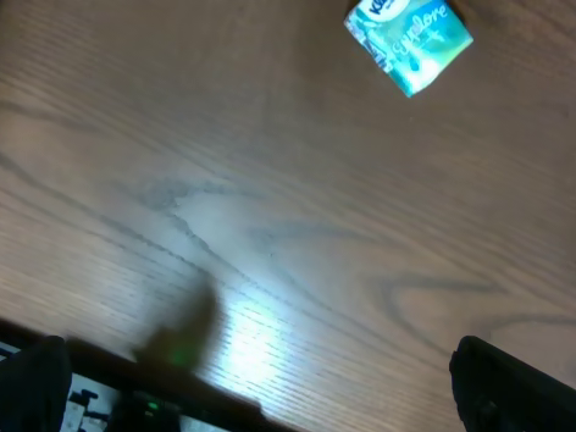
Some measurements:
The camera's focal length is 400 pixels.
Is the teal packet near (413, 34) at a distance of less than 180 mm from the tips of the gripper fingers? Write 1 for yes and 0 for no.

0

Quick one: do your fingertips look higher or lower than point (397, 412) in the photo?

higher

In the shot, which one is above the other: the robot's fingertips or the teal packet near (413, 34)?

the teal packet near (413, 34)

